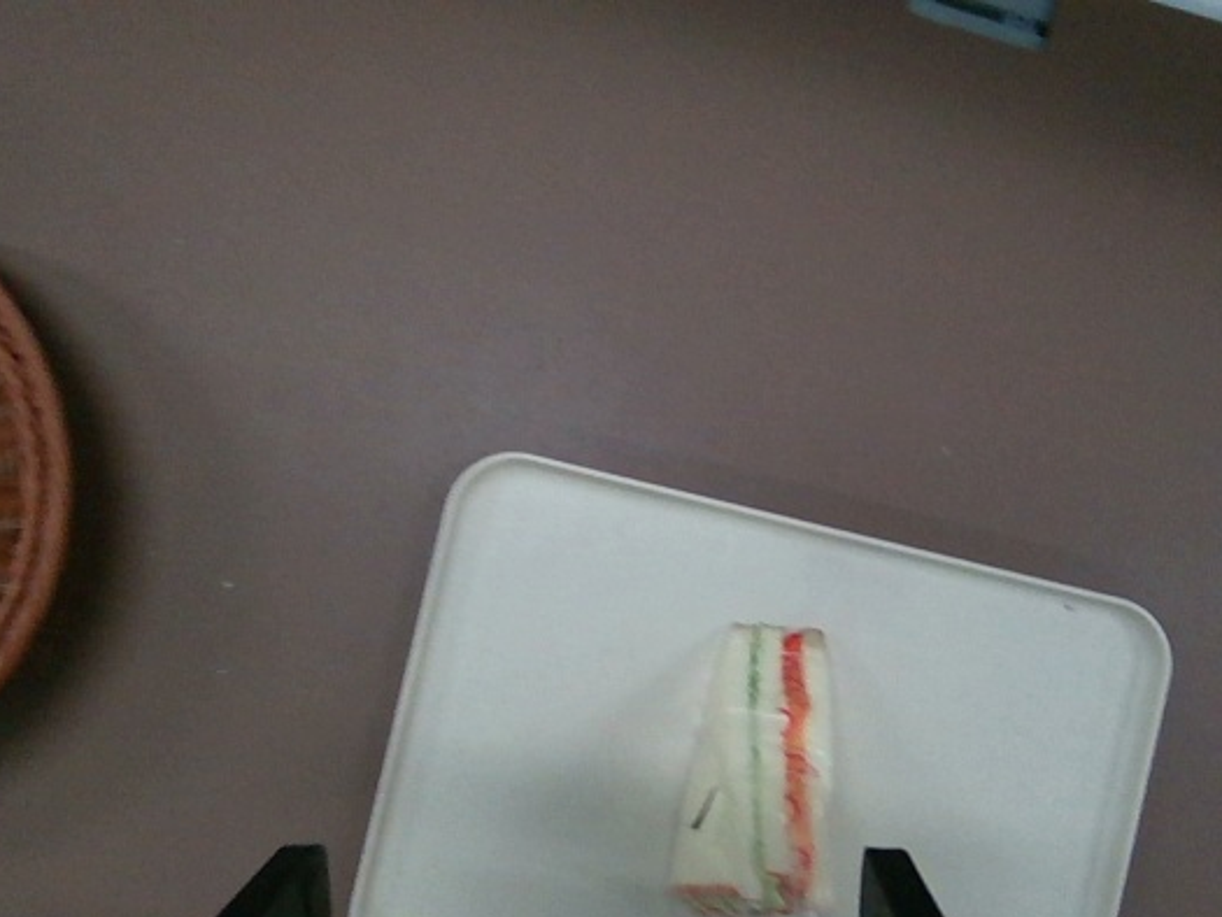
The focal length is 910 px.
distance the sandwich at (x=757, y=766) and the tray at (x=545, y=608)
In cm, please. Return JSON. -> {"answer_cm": 12.9}
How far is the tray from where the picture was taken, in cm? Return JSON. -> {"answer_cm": 45.0}
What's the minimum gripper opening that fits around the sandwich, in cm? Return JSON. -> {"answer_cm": 6.9}
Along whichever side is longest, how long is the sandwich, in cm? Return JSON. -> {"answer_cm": 13.6}
